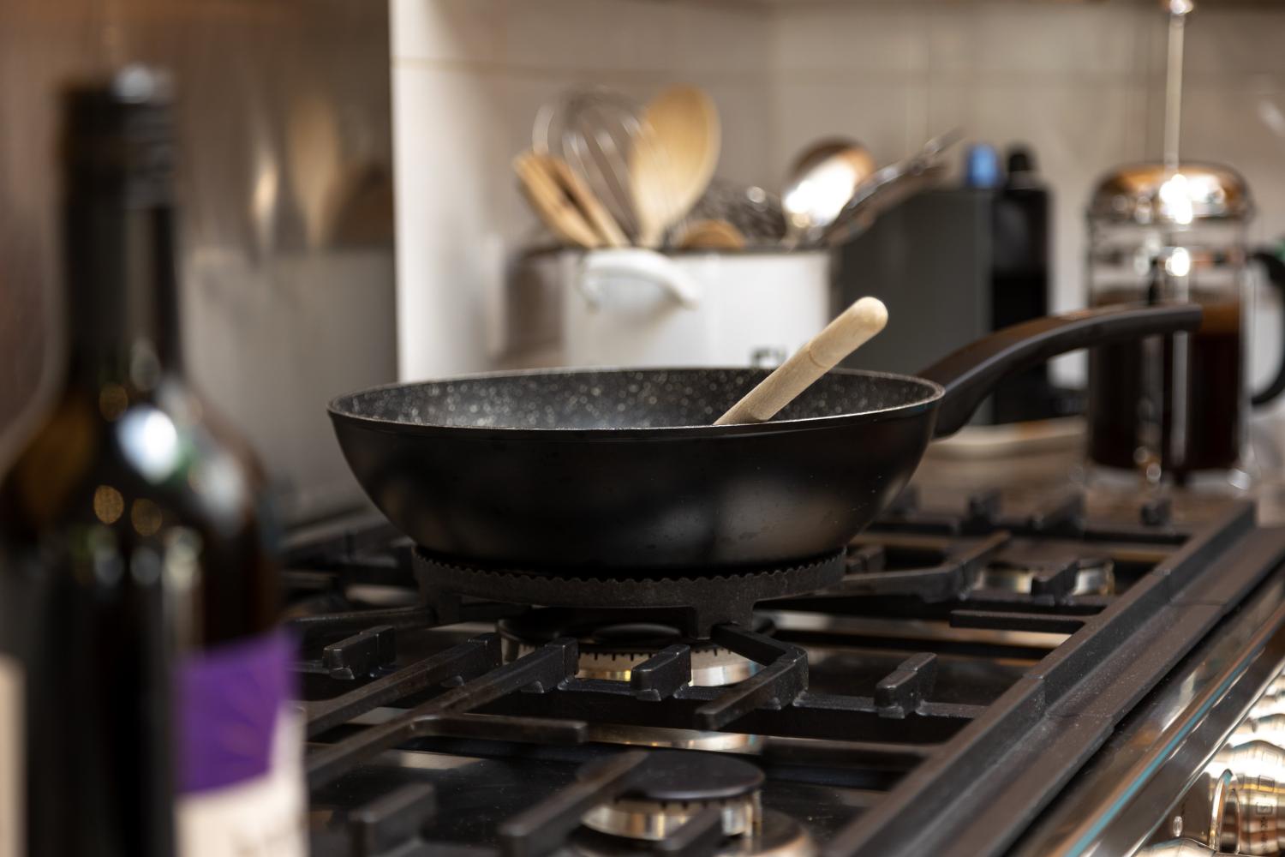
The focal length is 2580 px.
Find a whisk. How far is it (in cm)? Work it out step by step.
Location: (595, 144)
Edges: (568, 92), (637, 233)
Apparent size = √((637 − 568)² + (233 − 92)²) = 157 px
Actual size ≈ 11.4 cm
Distance from the camera = focal length × actual size / apparent size = 2580 × 11.4 / 157 = 187.3 cm
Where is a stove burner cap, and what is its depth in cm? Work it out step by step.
Location: (678, 795)
Edges: (585, 813), (762, 784)
Apparent size = √((762 − 585)² + (813 − 784)²) = 179 px
Actual size ≈ 6.9 cm
Distance from the camera = focal length × actual size / apparent size = 2580 × 6.9 / 179 = 99.5 cm
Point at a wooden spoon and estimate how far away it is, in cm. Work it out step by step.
Location: (809, 362)
Edges: (714, 424), (883, 305)
Apparent size = √((883 − 714)² + (424 − 305)²) = 207 px
Actual size ≈ 9.2 cm
Distance from the camera = focal length × actual size / apparent size = 2580 × 9.2 / 207 = 114.7 cm
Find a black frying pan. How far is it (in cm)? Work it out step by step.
Location: (670, 452)
Edges: (367, 491), (1197, 324)
Apparent size = √((1197 − 367)² + (491 − 324)²) = 847 px
Actual size ≈ 37.4 cm
Distance from the camera = focal length × actual size / apparent size = 2580 × 37.4 / 847 = 113.9 cm
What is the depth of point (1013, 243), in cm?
200.6
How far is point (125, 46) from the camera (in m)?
1.359
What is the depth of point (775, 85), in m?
2.252
